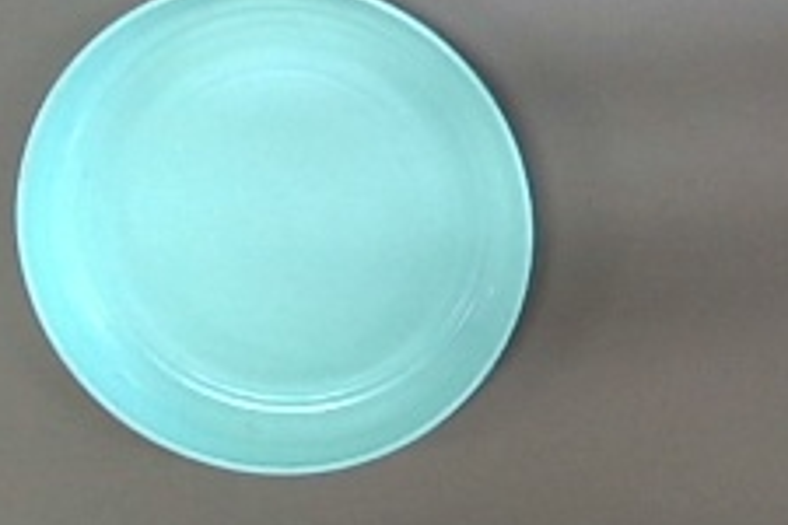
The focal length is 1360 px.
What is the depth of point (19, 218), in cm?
51.9
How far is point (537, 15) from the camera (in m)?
0.528
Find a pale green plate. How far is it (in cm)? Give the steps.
Pixel: (274, 229)
Edges: (15, 225), (534, 225)
Span in the image = 534 − 15 = 519 px
Real span ≈ 20.0 cm
Depth = focal length × real span / span in the image = 1360 × 20.0 / 519 = 52.4 cm
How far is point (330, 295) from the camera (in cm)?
54.3
